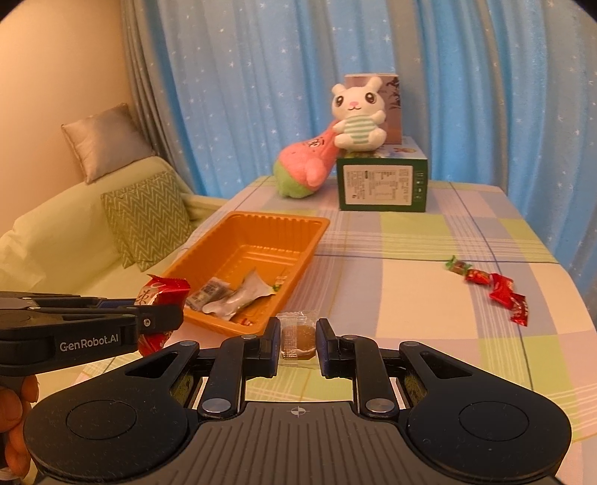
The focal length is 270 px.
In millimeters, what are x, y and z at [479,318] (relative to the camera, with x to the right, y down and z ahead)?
(267, 88, 341)

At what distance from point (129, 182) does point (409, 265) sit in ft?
4.374

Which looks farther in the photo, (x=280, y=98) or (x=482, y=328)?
(x=280, y=98)

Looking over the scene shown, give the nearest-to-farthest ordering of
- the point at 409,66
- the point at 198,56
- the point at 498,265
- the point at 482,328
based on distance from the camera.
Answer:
the point at 482,328 → the point at 498,265 → the point at 409,66 → the point at 198,56

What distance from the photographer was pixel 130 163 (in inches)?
49.25

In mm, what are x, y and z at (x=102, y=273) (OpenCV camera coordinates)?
(-999, 77, 1172)

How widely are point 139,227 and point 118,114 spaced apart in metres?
0.768

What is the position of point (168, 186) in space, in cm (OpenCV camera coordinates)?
(-64.7, -35.6, 125.8)

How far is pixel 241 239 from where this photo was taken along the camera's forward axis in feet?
1.890

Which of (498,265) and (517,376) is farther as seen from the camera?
(498,265)

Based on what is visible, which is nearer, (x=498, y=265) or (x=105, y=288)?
(x=498, y=265)

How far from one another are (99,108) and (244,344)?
182.7 cm

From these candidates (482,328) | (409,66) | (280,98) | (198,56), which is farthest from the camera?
(198,56)

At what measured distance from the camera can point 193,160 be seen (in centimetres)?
147.6

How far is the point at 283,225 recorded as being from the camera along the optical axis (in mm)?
529

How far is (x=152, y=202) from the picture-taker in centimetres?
118.6

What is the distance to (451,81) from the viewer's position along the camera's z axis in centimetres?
65.2

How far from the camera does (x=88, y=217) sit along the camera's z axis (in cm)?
104.6

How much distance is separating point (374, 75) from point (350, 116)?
148 mm

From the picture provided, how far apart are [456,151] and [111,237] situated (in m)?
1.540

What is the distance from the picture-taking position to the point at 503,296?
34.3 cm

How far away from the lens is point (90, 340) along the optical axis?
0.094m

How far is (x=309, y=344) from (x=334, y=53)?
96.0 cm
